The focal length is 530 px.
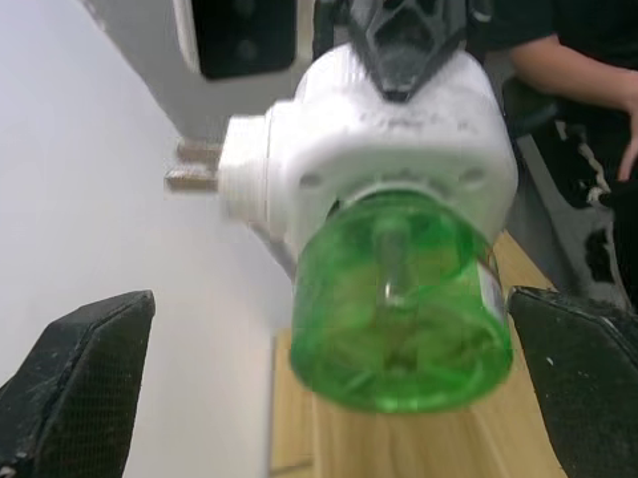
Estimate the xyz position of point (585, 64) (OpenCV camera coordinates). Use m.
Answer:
(0.416, -0.273, 0.848)

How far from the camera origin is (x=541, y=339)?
9.3cm

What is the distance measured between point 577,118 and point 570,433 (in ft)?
3.065

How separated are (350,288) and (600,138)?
36.55 inches

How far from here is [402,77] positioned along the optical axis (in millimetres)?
110

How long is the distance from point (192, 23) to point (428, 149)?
0.126 m

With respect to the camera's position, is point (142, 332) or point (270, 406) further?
point (270, 406)

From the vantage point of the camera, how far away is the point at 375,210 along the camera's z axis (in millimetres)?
107

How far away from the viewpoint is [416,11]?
0.392 ft

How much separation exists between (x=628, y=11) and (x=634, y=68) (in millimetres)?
88

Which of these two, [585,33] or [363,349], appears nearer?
[363,349]

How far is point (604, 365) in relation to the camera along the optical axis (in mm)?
75

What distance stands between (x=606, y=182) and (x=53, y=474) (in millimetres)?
990

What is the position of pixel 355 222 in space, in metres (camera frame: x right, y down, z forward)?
(0.007, -0.003, 0.108)

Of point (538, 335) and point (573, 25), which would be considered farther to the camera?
point (573, 25)

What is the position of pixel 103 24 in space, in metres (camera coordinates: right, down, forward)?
(-0.271, -0.269, 0.651)

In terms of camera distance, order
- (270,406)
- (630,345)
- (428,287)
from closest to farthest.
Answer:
(630,345) → (428,287) → (270,406)

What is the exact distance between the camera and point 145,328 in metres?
0.095

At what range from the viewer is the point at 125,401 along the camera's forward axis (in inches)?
3.25

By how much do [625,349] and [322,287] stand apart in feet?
0.173

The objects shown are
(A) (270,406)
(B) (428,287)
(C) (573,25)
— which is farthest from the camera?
(C) (573,25)

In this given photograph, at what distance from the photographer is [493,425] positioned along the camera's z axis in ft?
1.200

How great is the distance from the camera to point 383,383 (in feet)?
0.359
